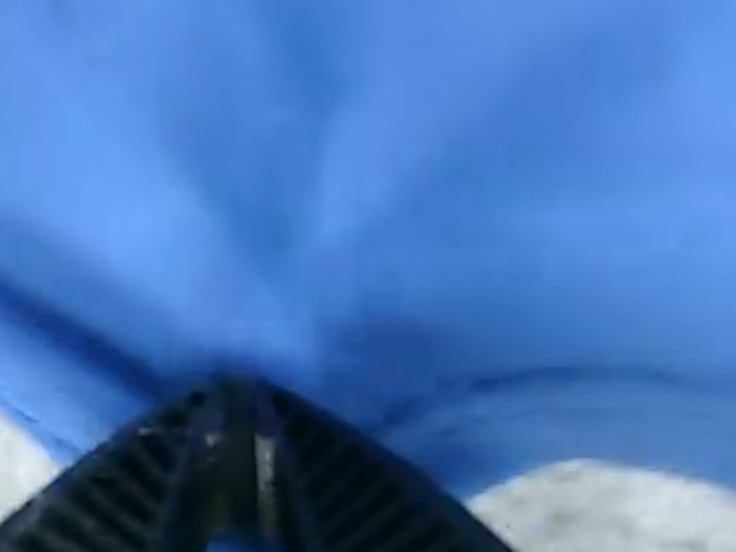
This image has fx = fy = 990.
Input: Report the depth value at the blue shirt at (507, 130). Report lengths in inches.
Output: I'd estimate 5 in.
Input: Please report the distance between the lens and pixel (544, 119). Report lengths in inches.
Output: I'd say 5 in.
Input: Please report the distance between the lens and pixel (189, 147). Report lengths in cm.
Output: That's 13 cm.
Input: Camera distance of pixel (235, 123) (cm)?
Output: Approximately 13 cm.
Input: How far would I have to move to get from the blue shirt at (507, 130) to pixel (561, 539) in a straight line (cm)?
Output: Looks like 9 cm.
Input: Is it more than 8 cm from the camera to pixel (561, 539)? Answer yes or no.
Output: Yes
